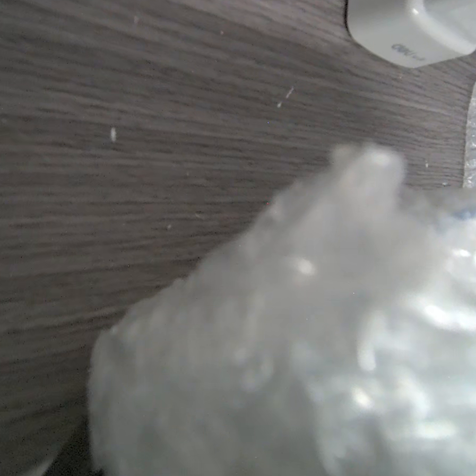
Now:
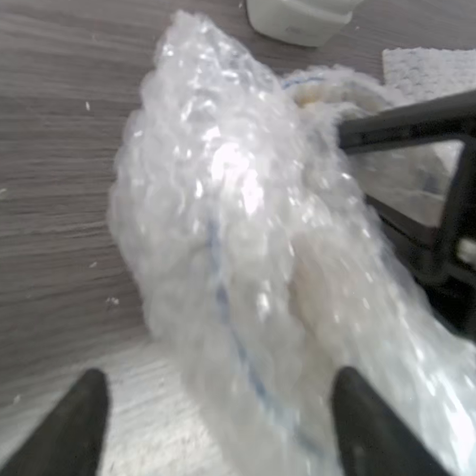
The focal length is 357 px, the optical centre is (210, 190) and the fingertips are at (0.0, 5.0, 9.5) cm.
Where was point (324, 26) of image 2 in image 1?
[441, 52]
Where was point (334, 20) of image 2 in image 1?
[458, 48]
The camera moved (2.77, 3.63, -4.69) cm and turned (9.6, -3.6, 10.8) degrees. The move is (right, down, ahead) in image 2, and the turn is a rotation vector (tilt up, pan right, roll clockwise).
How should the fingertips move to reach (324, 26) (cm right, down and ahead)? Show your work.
Match in image 1: (441, 52)
Lens distortion: small
With the camera's turn undone = (441, 52) rotated by (-9.6, 3.6, -10.8) degrees = (435, 72)
Shift in x = 435 − 324 = 111 px
Pixels from centre = 435 − 210 = 225 px
Depth = (focal length × move right − pixels from centre × move ahead) / shift = (357 × 2.77 − 225 × (-4.69)) / 111 = (988.89 − (-1055.25)) / 111 = 2044.14 / 111 = 18.4 cm
Right of the camera ≈ 5.9 cm
Down from the camera ≈ -8.0 cm
From the fingertips = (right, down, depth) − fingertips = (5.9, -8.0, 18.4) − (0.0, 5.0, 9.5) = (5.9, -13.0, 8.9) cm
Between the fingers? no
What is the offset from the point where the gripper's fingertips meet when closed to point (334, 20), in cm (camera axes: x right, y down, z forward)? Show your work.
Match in image 1: (458, 48)
Lens distortion: small
With the camera's turn undone = (458, 48) rotated by (-9.6, 3.6, -10.8) degrees = (450, 65)
Shift in x = 450 − 334 = 116 px
Pixels from centre = 450 − 210 = 240 px
Depth = (focal length × move right − pixels from centre × move ahead) / shift = (357 × 2.77 − 240 × (-4.69)) / 116 = (988.89 − (-1125.6)) / 116 = 2114.49 / 116 = 18.2 cm
Right of the camera ≈ 6.3 cm
Down from the camera ≈ -8.2 cm
From the fingertips = (right, down, depth) − fingertips = (6.3, -8.2, 18.2) − (0.0, 5.0, 9.5) = (6.3, -13.2, 8.7) cm
Between the fingers? no
